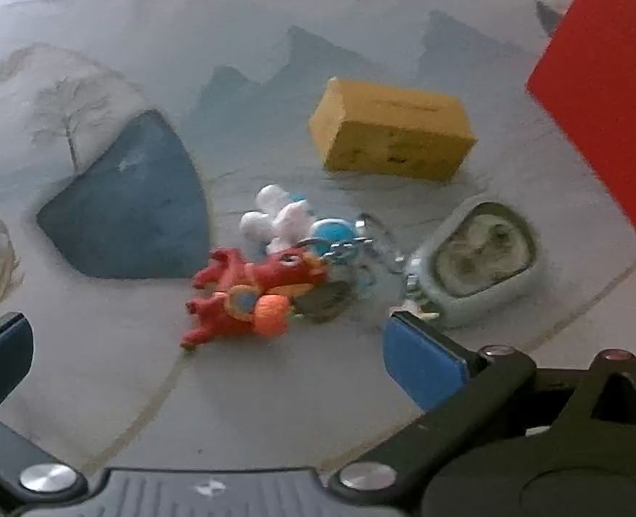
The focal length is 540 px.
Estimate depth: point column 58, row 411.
~165 mm
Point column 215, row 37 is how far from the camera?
~302 mm
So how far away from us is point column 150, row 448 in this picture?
~170 mm
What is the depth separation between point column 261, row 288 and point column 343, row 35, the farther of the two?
~138 mm
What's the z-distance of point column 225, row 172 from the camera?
~246 mm
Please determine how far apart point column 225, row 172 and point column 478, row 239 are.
~123 mm
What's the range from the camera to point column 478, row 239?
~247 mm
